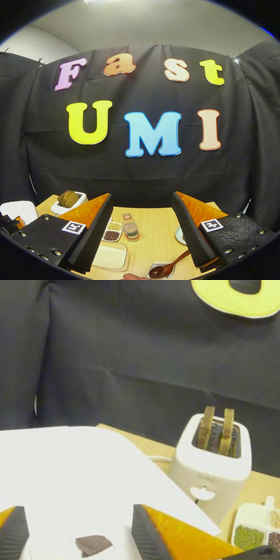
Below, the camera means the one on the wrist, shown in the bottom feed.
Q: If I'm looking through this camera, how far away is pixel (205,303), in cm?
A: around 62.9 centimeters
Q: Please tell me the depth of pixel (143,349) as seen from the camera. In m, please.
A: around 0.747 meters
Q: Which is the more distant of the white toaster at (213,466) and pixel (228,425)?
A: pixel (228,425)
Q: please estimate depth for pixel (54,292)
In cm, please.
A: around 73.9 centimeters
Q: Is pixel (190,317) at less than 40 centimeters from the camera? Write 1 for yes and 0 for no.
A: 0
